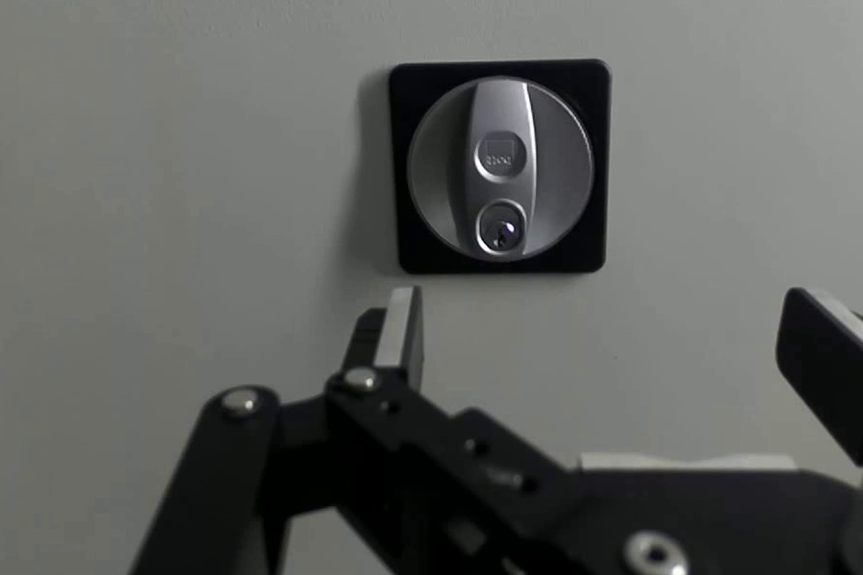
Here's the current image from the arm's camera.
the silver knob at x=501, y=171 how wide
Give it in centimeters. about 7.8 cm
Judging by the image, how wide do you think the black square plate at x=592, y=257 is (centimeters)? about 9.3 cm
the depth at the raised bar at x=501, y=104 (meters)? about 0.271 m
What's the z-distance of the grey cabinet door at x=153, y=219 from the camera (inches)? about 11.8 in
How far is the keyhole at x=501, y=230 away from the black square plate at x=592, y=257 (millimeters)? about 45 mm
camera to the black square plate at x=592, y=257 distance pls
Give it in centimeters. about 29.1 cm
